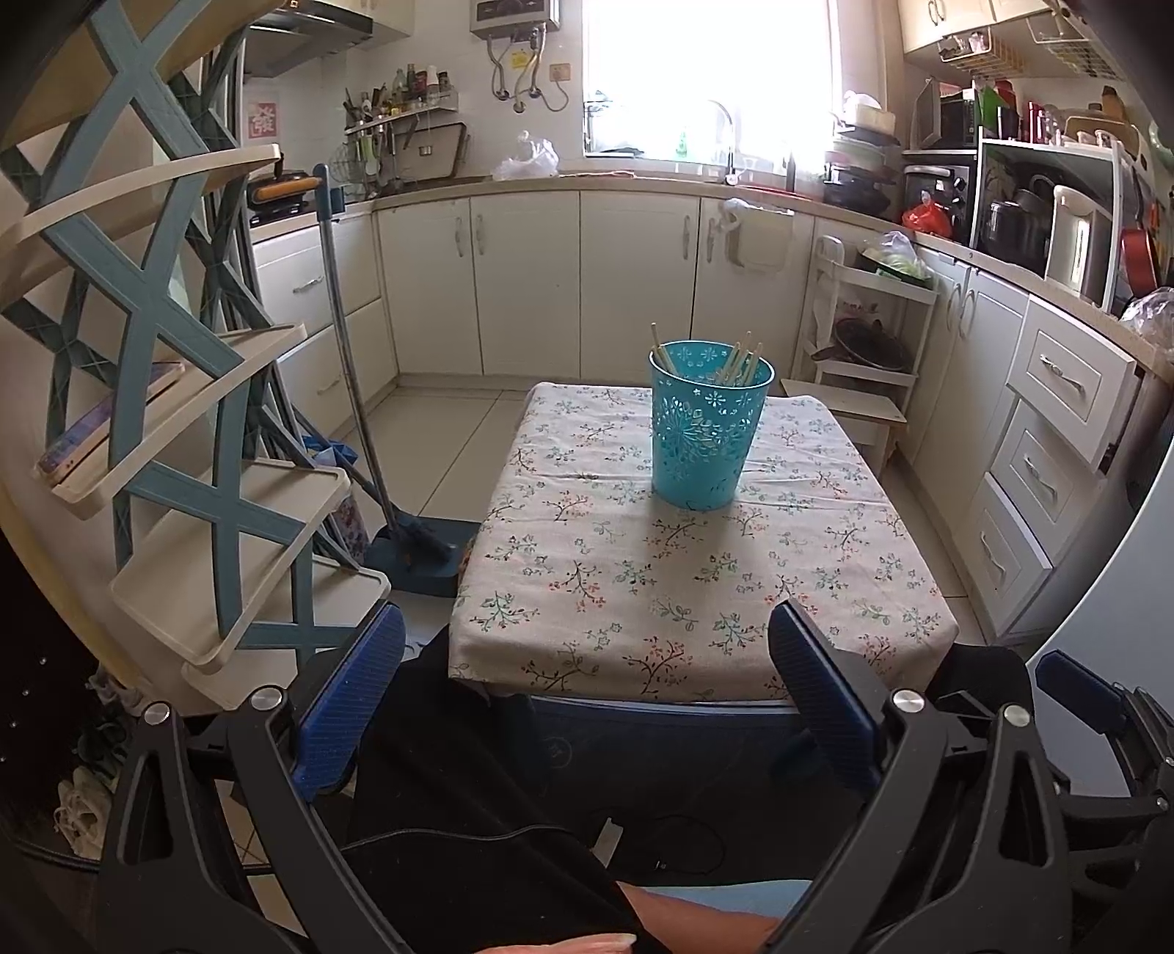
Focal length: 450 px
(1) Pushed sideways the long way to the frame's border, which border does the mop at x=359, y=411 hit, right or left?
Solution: Right
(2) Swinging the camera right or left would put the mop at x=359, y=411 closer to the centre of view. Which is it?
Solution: Left
